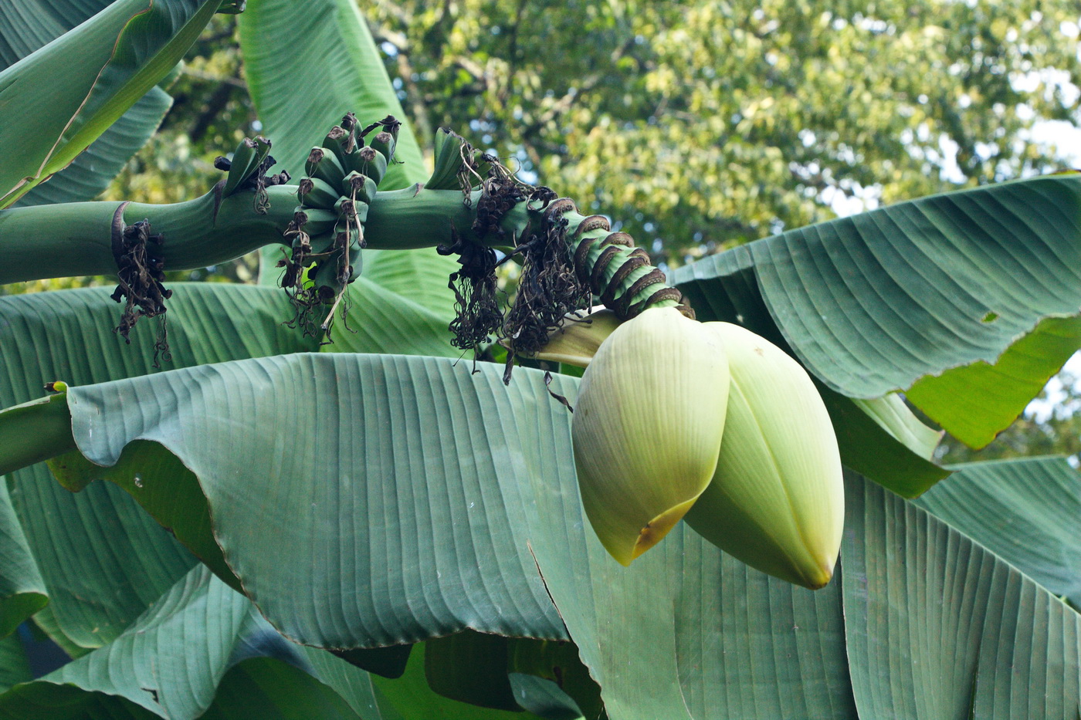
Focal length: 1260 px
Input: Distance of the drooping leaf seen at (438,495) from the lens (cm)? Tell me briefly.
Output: Looks like 111.7 centimeters.
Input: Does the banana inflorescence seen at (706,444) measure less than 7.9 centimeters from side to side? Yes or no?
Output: No
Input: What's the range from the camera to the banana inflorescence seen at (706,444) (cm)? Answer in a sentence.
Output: The depth is 79.4 centimeters.
